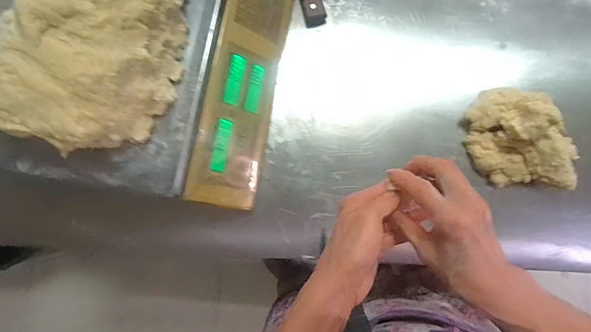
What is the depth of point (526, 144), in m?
0.466
